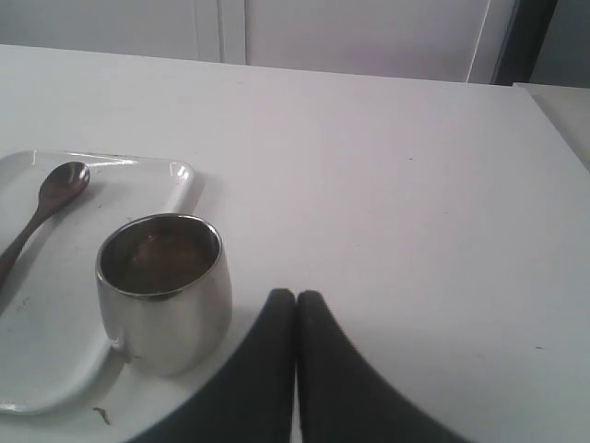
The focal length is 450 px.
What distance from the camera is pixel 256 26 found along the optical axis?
2.635 ft

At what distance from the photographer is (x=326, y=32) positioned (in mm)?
795

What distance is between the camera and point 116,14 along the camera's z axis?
82.5 cm

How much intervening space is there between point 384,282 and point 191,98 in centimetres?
40.4

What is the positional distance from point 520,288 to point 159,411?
28.4 centimetres

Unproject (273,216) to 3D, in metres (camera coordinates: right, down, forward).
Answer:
(-0.019, 0.016, 0.427)

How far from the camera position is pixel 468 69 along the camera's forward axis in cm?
80.2

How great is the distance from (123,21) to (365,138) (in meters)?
0.54

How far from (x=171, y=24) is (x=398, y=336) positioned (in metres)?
0.71

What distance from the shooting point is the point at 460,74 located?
802mm

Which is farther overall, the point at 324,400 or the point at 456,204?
the point at 456,204

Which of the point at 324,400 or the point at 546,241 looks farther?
the point at 546,241

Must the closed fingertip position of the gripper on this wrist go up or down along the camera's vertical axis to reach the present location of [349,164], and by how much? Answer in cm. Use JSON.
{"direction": "up", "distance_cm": 7.1}

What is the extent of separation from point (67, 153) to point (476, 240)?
42.4cm

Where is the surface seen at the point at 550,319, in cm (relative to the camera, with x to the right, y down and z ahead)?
(19.2, 9.0, 34.3)

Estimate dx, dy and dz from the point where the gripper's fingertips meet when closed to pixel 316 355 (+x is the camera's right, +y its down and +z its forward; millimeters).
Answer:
(5, -3, -36)

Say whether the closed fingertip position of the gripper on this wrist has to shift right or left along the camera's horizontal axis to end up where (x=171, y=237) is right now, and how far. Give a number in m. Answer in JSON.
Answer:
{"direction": "left", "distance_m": 0.076}

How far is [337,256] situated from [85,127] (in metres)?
0.35

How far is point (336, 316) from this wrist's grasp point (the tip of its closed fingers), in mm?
222

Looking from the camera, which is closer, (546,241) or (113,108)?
(546,241)

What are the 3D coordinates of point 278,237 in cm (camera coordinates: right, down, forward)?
(-1.3, 3.3, 40.2)

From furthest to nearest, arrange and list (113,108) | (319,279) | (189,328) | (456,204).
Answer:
(113,108)
(456,204)
(319,279)
(189,328)

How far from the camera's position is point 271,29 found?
80.4 centimetres

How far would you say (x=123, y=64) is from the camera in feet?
2.39

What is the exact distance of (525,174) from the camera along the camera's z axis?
50.9 centimetres

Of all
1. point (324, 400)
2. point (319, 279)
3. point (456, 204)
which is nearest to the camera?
point (324, 400)

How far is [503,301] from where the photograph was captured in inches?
14.01
